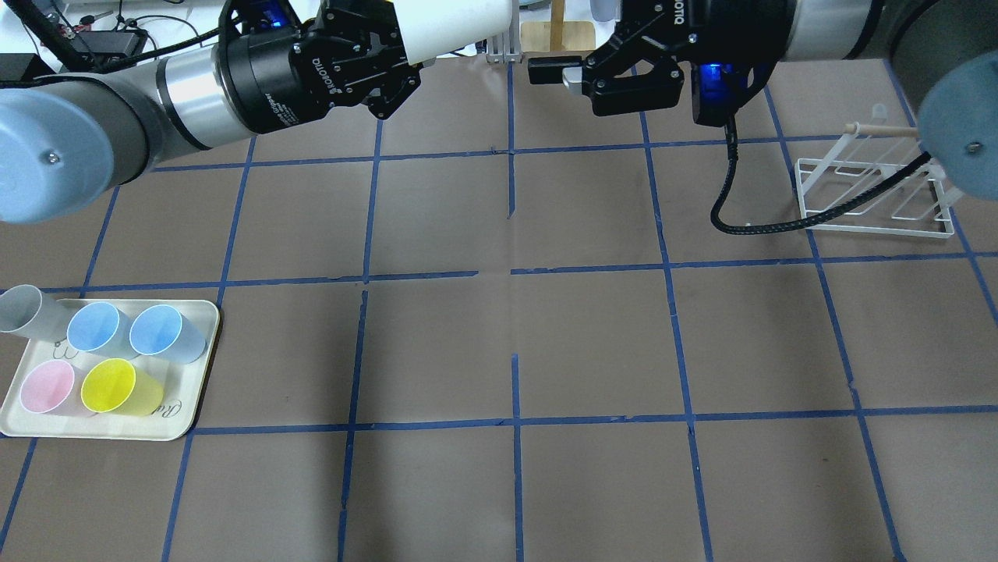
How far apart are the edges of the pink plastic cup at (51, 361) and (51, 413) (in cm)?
7.9
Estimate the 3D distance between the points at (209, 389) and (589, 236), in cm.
64.3
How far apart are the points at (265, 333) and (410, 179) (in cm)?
35.4
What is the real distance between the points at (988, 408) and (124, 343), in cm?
123.5
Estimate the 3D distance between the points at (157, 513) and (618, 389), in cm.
67.4
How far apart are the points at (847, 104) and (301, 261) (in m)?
1.002
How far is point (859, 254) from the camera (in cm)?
86.4
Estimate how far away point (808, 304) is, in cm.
83.4
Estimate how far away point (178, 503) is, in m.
0.766
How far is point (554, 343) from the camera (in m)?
0.830
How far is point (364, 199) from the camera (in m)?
0.955
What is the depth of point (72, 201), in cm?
34.1
